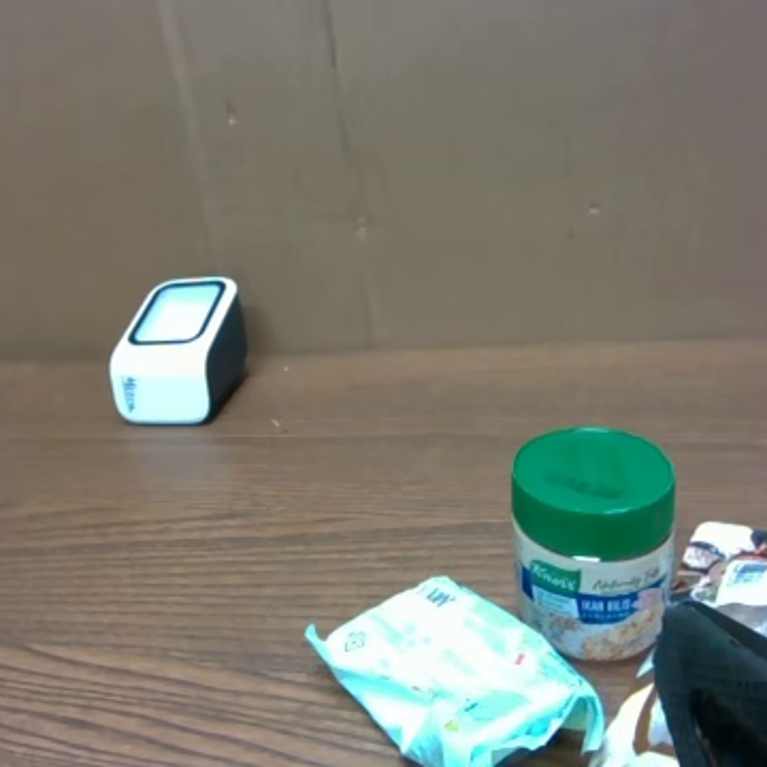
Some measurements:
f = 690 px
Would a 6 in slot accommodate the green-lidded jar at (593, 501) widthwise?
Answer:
yes
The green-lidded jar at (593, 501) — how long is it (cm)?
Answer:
10.1 cm
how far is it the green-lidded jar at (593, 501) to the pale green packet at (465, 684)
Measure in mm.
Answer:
89 mm
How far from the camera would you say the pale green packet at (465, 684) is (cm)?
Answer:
27.3 cm
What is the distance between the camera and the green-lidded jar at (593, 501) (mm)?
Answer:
274 mm
